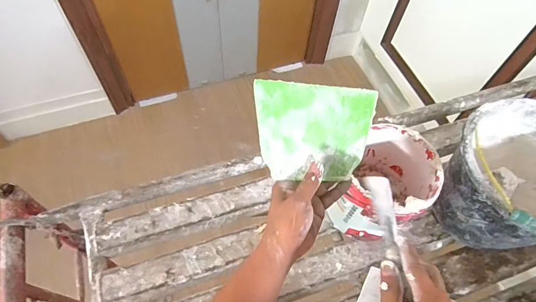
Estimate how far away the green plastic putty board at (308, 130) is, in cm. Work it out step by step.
Endpoints: (255, 113), (375, 113)
Real span ≈ 15.8 cm
Apparent span = 375 − 255 = 120 px
Focal length ≈ 360 px
Distance = focal length × real span / apparent span = 360 × 15.8 / 120 = 47.4 cm
